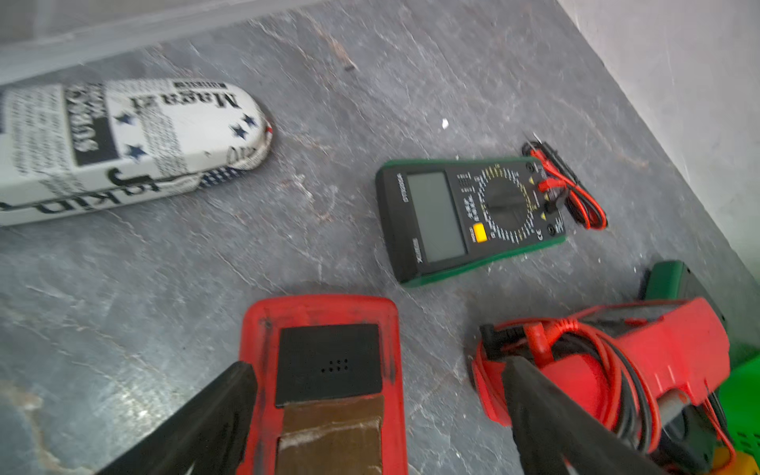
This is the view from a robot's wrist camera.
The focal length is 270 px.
the green-edged multimeter @ <472, 217> from gripper fingertips	0.144 m
shift to point the gripper at the newsprint pencil case @ <123, 135>	Left 0.127 m; up 0.066 m
remaining TCP advance to the newsprint pencil case @ <123, 135>	0.074 m
forward TCP travel left to the face-down red multimeter @ <324, 312>	0.047 m
the face-down red multimeter @ <324, 312> L-R distance from jaws	Left 0.030 m
